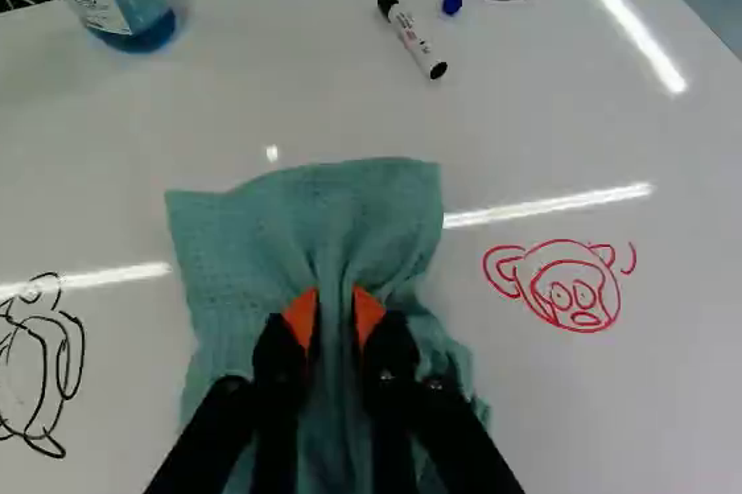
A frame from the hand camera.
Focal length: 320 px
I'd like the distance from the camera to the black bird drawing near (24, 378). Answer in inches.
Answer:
7.9 in.
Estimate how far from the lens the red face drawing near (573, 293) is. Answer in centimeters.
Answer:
20.8 cm.
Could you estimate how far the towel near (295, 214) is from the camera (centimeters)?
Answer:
20.8 cm.
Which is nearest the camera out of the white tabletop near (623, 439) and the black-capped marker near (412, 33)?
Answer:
The white tabletop.
